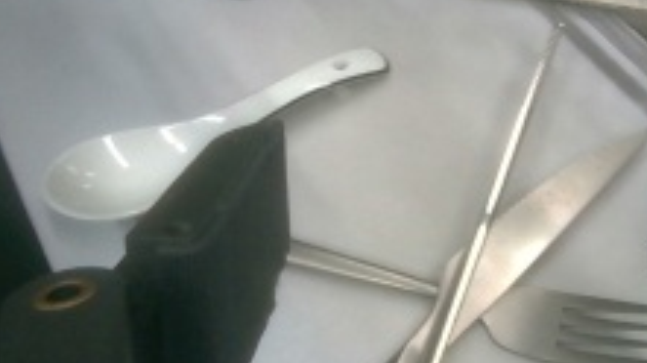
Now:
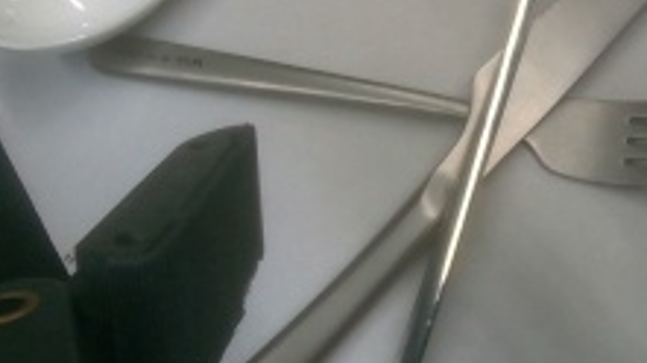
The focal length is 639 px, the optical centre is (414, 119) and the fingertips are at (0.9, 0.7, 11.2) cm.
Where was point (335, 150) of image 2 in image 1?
[329, 316]
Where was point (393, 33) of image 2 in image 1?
[383, 219]
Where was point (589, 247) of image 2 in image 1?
out of view
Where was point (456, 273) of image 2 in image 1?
out of view
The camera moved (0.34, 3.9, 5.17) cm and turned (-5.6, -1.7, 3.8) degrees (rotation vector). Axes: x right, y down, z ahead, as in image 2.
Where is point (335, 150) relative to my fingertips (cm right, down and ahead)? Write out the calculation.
Match in image 1: (329, 316)
Lens distortion: small
Without the rotation = (329, 316) rotated by (5.6, 1.7, -3.8) degrees = (361, 253)
Disparity in y = 253 - 150 = 103 px
Pixels from centre = 253 - 119 = 134 px
Depth = (focal length * move down - pixels from centre * move ahead) / disparity = (639 * 3.9 - 134 * 5.17) / 103 = (2492.1 - 692.78) / 103 = 1799.32 / 103 = 17.5 cm
Right of the camera = (x - centre x) * depth / focal length = (335 - 414) * 17.5 / 639 = -2.2 cm
Down from the camera = (y - centre y) * depth / focal length = (150 - 119) * 17.5 / 639 = 0.8 cm
Offset = (right, down, depth) - fingertips = (-2.2, 0.8, 17.5) - (0.9, 0.7, 11.2) = (-3.1, 0.1, 6.3) cm
Would closing now pinch that exact spot? no
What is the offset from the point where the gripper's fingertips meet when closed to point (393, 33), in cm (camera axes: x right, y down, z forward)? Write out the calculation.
Match in image 1: (383, 219)
Lens distortion: small
Without the rotation = (383, 219) rotated by (5.6, 1.7, -3.8) degrees = (407, 157)
Disparity in y = 157 - 33 = 124 px
Pixels from centre = 157 - 119 = 38 px
Depth = (focal length * move down - pixels from centre * move ahead) / disparity = (639 * 3.9 - 38 * 5.17) / 124 = (2492.1 - 196.46) / 124 = 2295.64 / 124 = 18.5 cm
Right of the camera = (x - centre x) * depth / focal length = (393 - 414) * 18.5 / 639 = -0.6 cm
Down from the camera = (y - centre y) * depth / focal length = (33 - 119) * 18.5 / 639 = -2.5 cm
Offset = (right, down, depth) - fingertips = (-0.6, -2.5, 18.5) - (0.9, 0.7, 11.2) = (-1.5, -3.2, 7.3) cm
Would closing now pinch that exact spot? no
